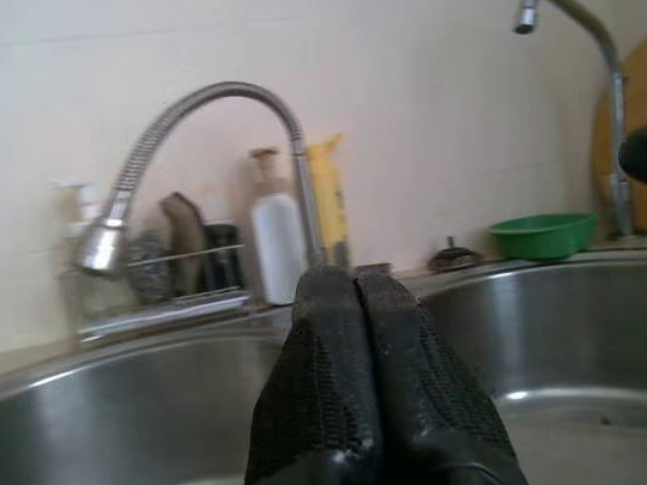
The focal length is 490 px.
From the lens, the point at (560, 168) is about 74.3 cm away.
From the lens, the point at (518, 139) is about 72.2 cm away.
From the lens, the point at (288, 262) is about 55.4 cm away.
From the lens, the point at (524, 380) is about 56.8 cm away.
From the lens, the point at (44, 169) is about 53.5 cm away.
